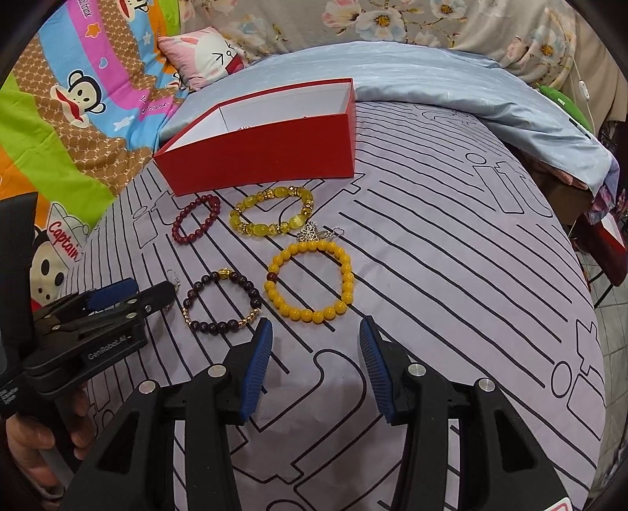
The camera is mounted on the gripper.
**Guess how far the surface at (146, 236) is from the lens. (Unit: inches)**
It's 9 in away.

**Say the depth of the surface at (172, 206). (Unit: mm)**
Roughly 262 mm from the viewpoint.

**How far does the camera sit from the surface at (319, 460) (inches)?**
4 in from the camera.

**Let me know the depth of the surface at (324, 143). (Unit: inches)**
It's roughly 8 in from the lens.

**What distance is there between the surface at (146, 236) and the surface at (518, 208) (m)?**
Close to 0.40 m.

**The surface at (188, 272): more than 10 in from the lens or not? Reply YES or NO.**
NO

